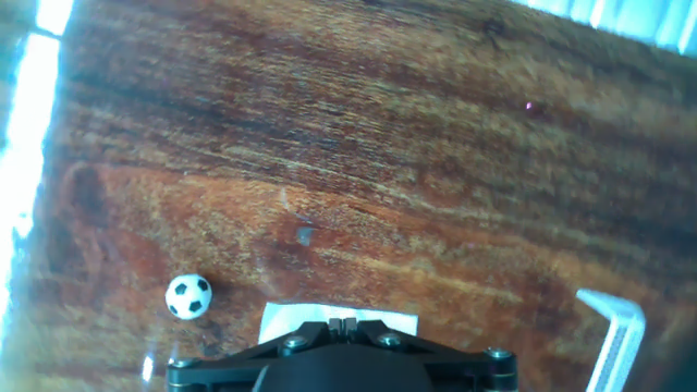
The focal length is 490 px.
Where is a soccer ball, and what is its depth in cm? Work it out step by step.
Location: (190, 294)
Edges: (166, 297), (211, 297)
Span in pixels = 211 - 166 = 45 px
Physical span ≈ 3.5 cm
Distance from the camera = focal length × physical span / span in pixels = 490 × 3.5 / 45 = 38.1 cm
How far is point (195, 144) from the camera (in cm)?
40.9
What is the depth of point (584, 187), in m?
0.428
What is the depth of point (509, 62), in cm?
41.1
